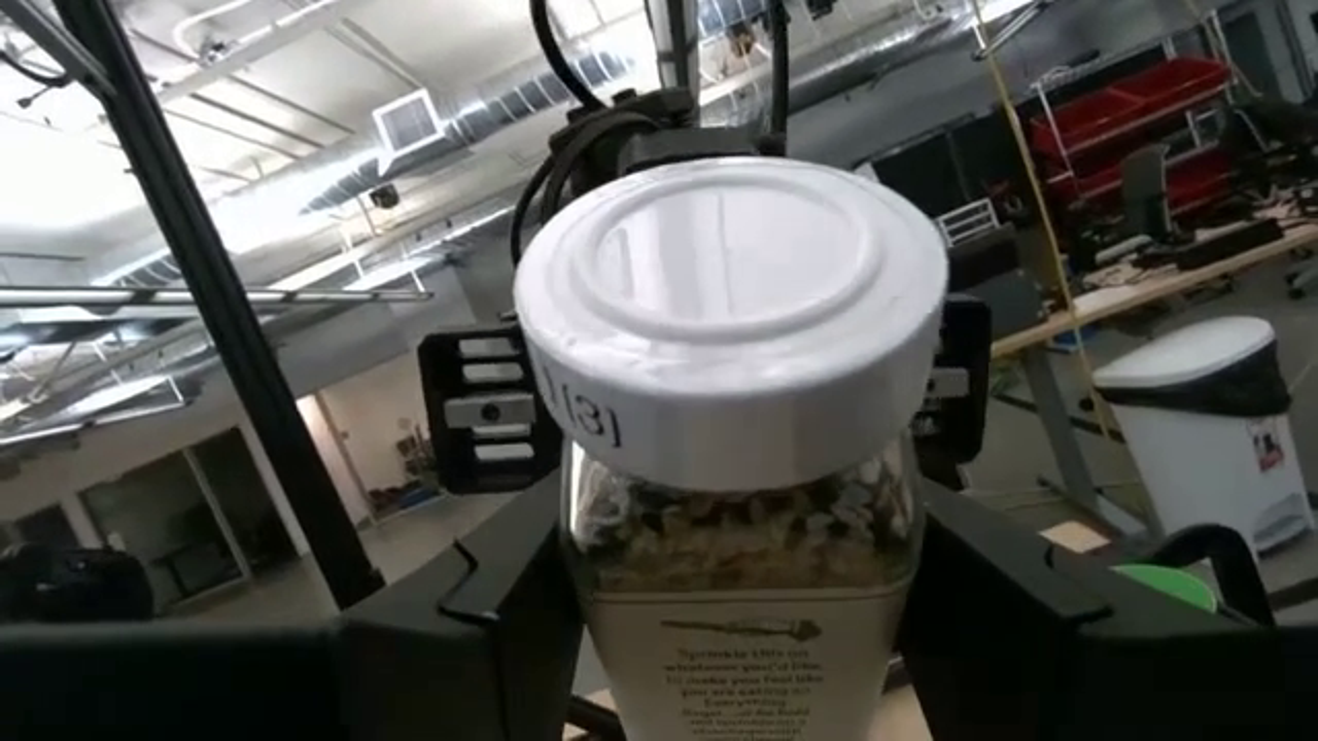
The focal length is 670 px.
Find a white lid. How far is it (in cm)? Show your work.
Position in the image: (730, 289)
Edge pixels: (522, 324), (938, 324)
Apparent size = 938 - 522 = 416 px
Physical size ≈ 4.2 cm
Distance from the camera = focal length × physical size / apparent size = 670 × 4.2 / 416 = 6.8 cm
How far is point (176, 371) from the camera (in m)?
4.76
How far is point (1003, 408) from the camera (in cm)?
367.7
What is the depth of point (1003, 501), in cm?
278.7
